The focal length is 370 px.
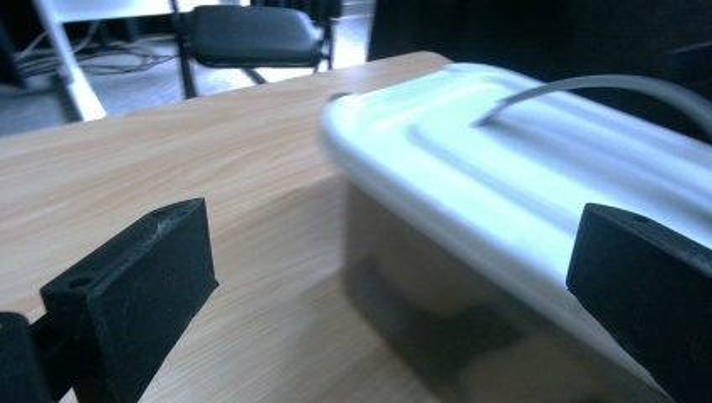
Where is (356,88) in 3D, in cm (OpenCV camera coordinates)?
(0.1, -15.3, 49.1)

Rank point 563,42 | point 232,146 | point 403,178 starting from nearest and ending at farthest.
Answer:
point 403,178 < point 232,146 < point 563,42

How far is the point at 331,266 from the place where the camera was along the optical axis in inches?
10.89

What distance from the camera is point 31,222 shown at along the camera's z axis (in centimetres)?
26.7

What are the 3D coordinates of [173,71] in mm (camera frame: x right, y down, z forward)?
(-852, -611, 1695)

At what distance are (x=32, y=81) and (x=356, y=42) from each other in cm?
152.9

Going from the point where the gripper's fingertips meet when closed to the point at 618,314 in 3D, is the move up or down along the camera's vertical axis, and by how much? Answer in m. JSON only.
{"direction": "down", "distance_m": 0.017}

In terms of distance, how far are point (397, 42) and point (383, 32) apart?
0.236 feet

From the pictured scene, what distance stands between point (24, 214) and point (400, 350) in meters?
0.29

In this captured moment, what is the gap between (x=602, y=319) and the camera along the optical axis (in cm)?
8.3

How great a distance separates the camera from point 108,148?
33.7 centimetres

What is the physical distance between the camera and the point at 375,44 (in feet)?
4.99

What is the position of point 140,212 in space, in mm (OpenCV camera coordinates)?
(-171, 8, 288)

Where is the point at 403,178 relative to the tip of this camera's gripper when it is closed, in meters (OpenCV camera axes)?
(0.011, -0.017, 0.045)

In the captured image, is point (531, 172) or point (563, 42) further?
point (563, 42)

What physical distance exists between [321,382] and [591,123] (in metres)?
0.22

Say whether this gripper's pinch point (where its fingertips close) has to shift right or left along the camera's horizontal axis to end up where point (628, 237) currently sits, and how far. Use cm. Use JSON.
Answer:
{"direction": "right", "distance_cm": 4.7}

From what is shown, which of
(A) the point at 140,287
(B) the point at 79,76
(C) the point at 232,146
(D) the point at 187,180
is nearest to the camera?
(A) the point at 140,287

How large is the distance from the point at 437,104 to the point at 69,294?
195 millimetres

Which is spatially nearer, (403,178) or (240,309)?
(403,178)

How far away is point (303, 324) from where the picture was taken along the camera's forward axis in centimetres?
24.0

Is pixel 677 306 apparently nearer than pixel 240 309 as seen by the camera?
Yes

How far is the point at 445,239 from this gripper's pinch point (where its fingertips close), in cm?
4.9

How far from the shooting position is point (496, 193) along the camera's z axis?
16.1 centimetres

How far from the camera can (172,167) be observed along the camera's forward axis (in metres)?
0.33

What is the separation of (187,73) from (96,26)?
106.3cm

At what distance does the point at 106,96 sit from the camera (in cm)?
148.3
